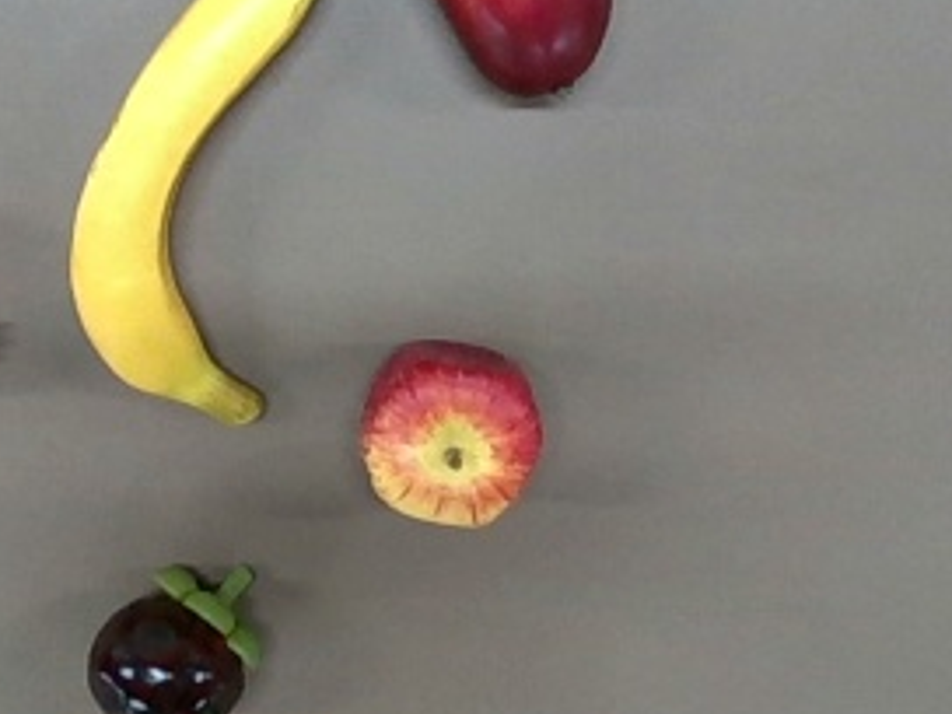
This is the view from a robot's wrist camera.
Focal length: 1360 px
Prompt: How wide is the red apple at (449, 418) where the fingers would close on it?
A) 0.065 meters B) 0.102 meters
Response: A

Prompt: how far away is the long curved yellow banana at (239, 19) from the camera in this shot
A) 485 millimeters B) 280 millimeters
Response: A

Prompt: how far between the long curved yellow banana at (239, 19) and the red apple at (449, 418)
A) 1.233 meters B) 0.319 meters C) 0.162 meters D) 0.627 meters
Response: C

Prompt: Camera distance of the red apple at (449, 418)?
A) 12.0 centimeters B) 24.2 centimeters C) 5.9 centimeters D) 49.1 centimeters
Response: D

